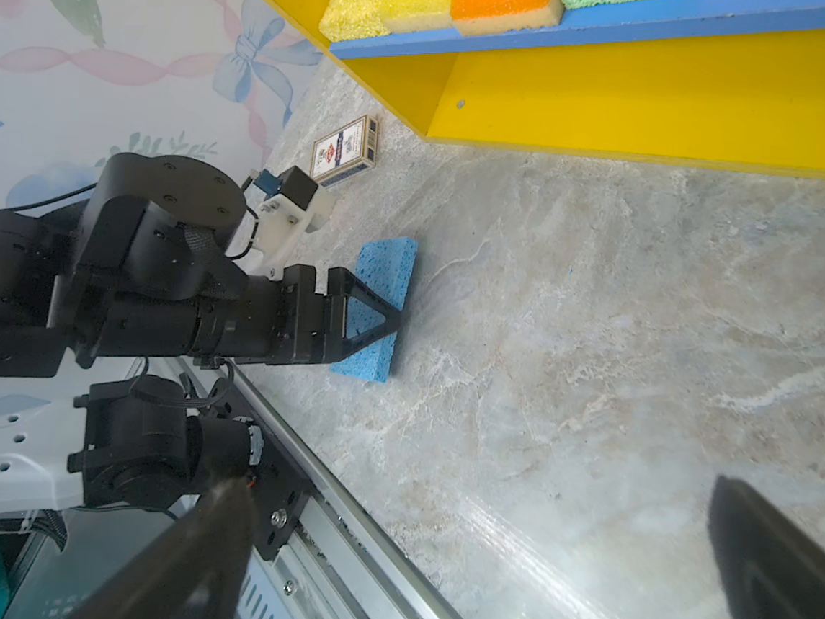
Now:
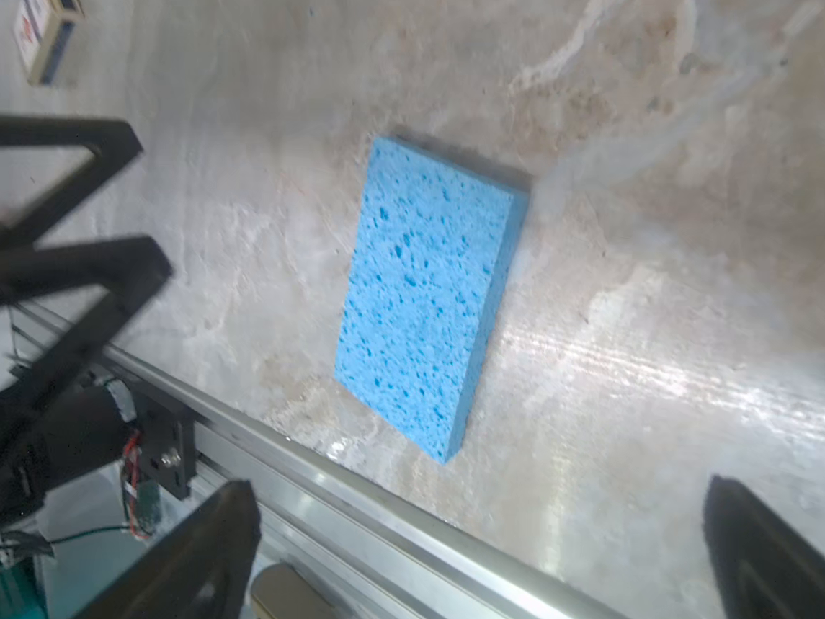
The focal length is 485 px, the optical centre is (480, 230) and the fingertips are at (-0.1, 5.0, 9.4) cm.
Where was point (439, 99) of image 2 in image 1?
[652, 377]
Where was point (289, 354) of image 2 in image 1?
[441, 487]
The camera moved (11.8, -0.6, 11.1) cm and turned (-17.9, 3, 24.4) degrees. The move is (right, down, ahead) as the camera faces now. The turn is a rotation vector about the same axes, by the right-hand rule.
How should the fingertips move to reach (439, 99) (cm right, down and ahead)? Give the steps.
In image 1: (652, 377)
Lens distortion: small
With the camera's turn undone = (652, 377) rotated by (17.9, -3, -24.4) degrees = (633, 150)
Shift in x = 633 - 439 = 194 px
Pixels from centre = 633 - 480 = 153 px
Depth = (focal length * move right - pixels from centre * move ahead) / shift = (485 * 11.8 - 153 * 11.1) / 194 = (5723 - 1698.3) / 194 = 4024.7 / 194 = 20.7 cm
Right of the camera ~ -1.7 cm
Down from the camera ~ -5.2 cm
Offset = (right, down, depth) - fingertips = (-1.7, -5.2, 20.7) - (-0.1, 5.0, 9.4) = (-1.6, -10.2, 11.3) cm
Between the fingers? no
